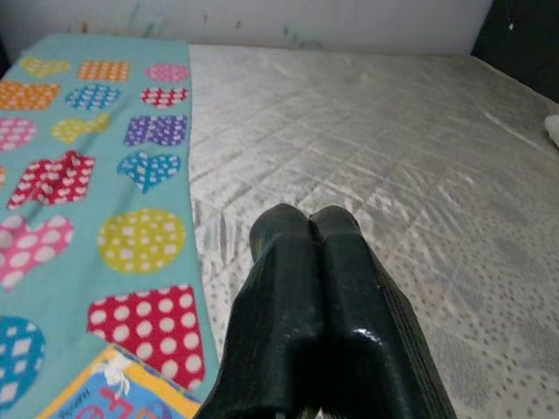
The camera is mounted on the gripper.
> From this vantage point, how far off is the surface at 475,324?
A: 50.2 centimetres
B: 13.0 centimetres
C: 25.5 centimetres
A
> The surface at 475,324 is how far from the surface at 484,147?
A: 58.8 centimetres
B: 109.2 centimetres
A
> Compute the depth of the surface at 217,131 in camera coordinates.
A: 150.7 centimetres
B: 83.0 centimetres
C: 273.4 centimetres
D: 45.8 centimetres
B
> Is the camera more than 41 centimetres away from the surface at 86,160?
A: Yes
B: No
A
